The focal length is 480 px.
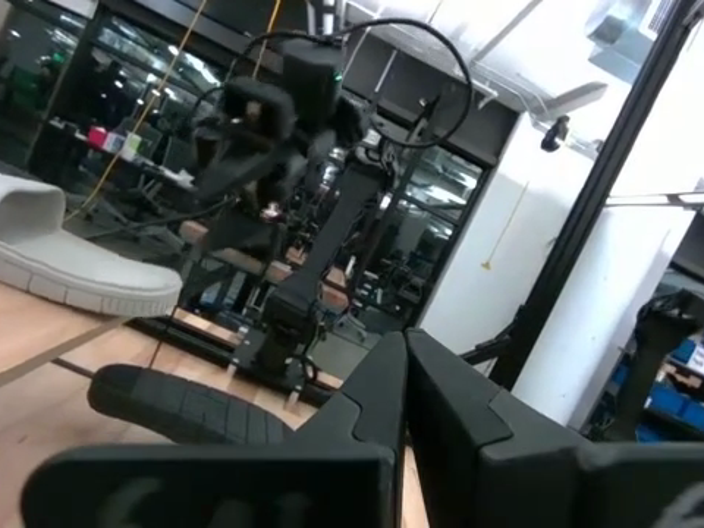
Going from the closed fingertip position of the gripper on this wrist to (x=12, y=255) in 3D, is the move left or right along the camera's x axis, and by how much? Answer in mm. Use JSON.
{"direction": "left", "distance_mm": 253}

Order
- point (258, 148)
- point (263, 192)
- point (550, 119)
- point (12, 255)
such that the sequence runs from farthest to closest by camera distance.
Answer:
point (550, 119), point (263, 192), point (258, 148), point (12, 255)

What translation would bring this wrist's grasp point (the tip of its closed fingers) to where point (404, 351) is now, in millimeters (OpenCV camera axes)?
(-1, -3, -16)

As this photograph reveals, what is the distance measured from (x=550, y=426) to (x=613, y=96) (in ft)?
15.225

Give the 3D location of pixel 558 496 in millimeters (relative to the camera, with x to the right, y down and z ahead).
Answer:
(18, 20, 40)

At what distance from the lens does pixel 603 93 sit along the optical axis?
396.0 cm

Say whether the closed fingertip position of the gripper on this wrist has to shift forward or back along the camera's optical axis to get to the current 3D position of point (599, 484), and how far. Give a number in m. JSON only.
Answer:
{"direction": "back", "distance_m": 0.074}

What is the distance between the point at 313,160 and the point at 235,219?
104 millimetres

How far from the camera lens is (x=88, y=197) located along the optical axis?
15.117ft

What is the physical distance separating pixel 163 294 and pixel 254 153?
14.2 centimetres

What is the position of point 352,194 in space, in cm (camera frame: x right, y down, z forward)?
(0.1, -11.3, 77.4)

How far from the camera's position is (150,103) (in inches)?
182.18

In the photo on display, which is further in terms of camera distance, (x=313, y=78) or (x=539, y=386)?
(x=539, y=386)

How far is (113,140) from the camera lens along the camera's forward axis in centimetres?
445.5

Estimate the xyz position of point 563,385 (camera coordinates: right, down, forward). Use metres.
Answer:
(2.064, 1.179, 4.570)

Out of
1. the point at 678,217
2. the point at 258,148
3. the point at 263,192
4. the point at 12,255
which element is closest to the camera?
the point at 12,255

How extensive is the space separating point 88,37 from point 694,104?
515.6 cm

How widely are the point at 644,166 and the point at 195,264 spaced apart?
330.5cm

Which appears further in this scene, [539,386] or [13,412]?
[539,386]

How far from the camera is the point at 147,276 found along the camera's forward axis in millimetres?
392

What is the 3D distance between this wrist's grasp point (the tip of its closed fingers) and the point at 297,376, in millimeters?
709

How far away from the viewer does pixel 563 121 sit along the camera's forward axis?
4736 mm

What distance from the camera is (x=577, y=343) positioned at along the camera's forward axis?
453.3 cm

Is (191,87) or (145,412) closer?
(145,412)

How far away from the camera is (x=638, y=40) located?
112.31 inches

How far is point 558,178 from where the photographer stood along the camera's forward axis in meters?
5.149

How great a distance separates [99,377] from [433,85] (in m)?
5.179
